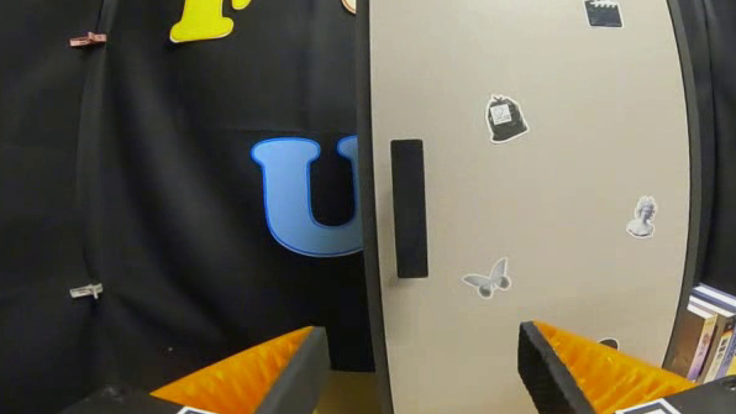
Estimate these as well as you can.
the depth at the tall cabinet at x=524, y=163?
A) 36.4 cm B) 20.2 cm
A
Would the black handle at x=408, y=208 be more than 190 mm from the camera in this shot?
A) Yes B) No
A
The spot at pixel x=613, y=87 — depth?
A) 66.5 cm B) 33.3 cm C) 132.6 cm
B
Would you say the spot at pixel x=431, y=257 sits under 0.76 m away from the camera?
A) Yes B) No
A
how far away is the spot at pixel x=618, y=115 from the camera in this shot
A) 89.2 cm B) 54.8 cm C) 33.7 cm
C
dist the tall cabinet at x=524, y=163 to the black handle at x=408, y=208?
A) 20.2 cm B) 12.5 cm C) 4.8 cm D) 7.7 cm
B
